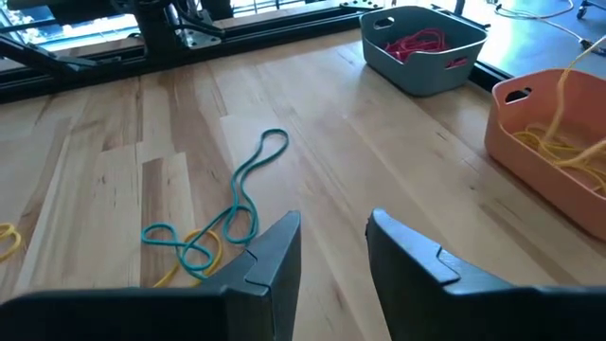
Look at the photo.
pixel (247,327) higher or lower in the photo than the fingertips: lower
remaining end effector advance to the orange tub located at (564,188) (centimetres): 11
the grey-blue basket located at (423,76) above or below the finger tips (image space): above
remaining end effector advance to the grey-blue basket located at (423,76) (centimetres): 27
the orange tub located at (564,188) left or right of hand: right
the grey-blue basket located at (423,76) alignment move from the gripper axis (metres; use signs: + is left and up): -0.12, 0.03
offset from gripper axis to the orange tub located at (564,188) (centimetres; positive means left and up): -18, -4
